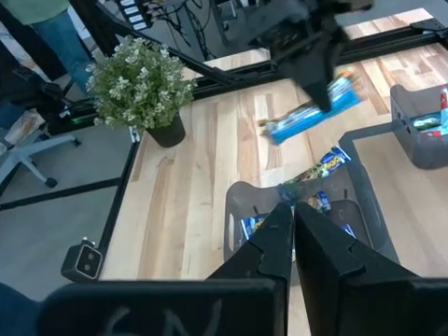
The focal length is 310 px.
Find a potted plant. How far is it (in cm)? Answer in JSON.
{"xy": [136, 87], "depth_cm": 50.9}
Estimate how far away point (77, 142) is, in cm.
224.7
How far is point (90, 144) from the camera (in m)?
2.223
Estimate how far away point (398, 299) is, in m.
0.041
